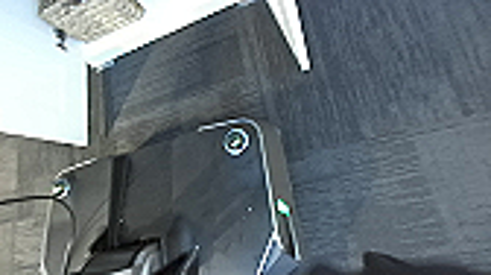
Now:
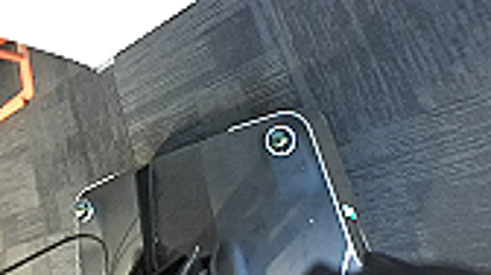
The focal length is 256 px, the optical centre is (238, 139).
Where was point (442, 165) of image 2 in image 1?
[374, 186]
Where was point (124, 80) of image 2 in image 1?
[119, 81]
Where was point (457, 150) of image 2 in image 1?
[386, 174]
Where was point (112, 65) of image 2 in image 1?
[111, 67]
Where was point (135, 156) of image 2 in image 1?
[117, 151]
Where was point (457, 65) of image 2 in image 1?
[393, 105]
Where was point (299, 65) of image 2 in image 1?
[270, 88]
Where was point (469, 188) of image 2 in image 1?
[393, 207]
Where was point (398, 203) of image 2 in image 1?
[336, 216]
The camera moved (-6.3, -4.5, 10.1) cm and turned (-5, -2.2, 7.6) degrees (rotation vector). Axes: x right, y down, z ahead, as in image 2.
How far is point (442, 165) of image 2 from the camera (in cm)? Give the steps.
In image 1: (374, 186)
Lens distortion: small
Corrected for the turn = (374, 186) rotated by (5, 2.2, -7.6) degrees = (389, 145)
Shift in x = 389 - 442 = -53 px
Pixels from centre = 389 - 238 = 151 px
Depth = (focal length × move right - pixels from centre × move ahead) / shift = (256 × (-6.3) - 151 × 10.1) / (-53) = (-1612.8 - 1525.1) / (-53) = -3137.9 / (-53) = 59.2 cm
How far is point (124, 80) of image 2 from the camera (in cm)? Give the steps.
In image 1: (119, 81)
Lens distortion: small
Corrected for the turn = (119, 81) rotated by (5, 2.2, -7.6) degrees = (120, 74)
Shift in y = 74 - 80 = -6 px, too small to triangulate
Depth ≈ 97.9 cm
